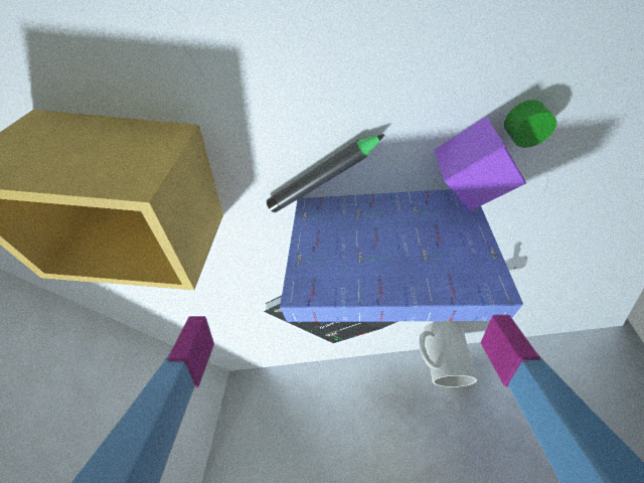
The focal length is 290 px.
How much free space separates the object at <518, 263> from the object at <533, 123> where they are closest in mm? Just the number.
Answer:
156
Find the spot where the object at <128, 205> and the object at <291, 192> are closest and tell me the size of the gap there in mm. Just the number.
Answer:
56
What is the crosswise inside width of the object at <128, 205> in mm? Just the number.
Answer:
97
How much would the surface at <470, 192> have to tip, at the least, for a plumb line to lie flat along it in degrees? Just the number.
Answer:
90
